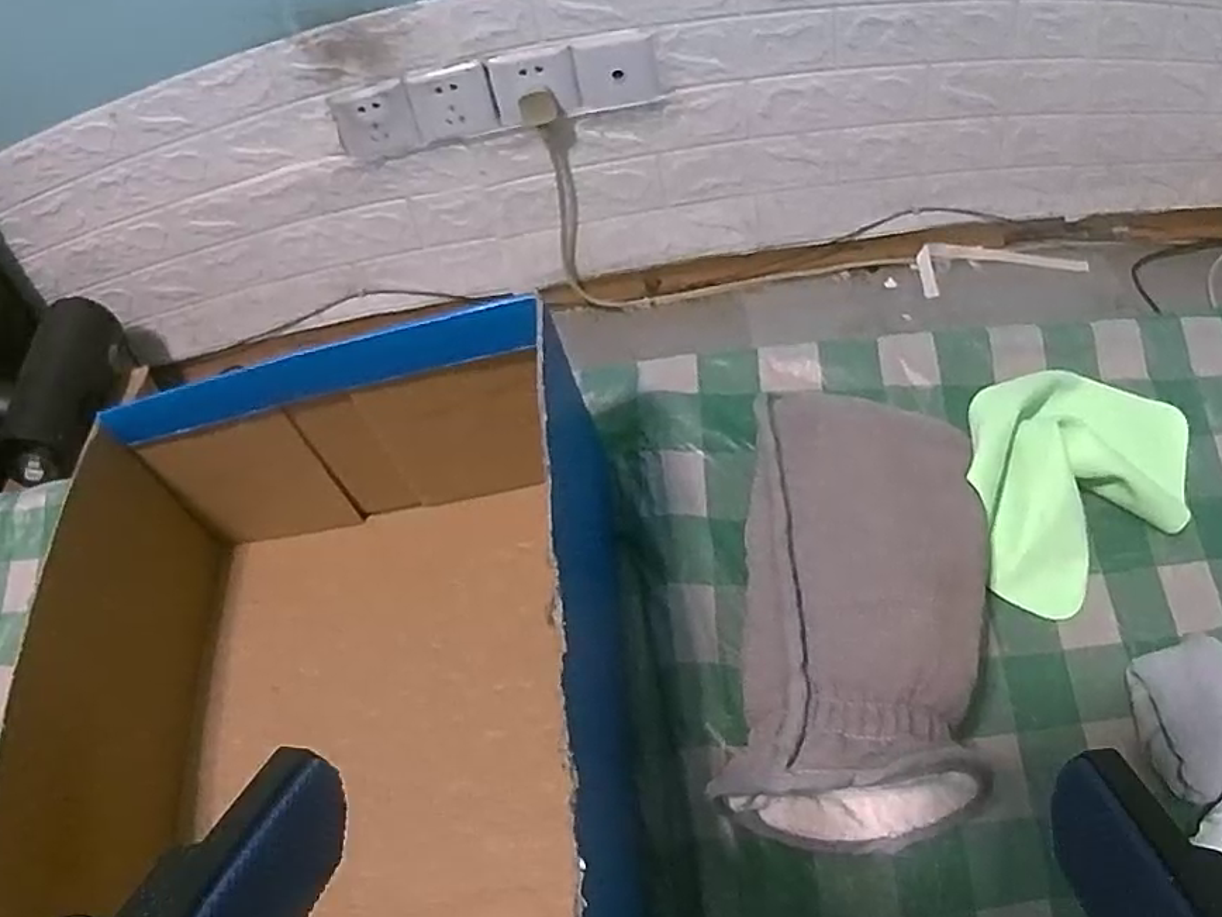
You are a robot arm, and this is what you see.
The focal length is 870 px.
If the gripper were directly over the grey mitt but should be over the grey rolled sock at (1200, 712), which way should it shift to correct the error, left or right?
right
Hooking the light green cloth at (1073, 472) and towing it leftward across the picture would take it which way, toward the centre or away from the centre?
toward the centre
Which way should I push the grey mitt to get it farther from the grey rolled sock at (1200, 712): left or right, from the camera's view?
left
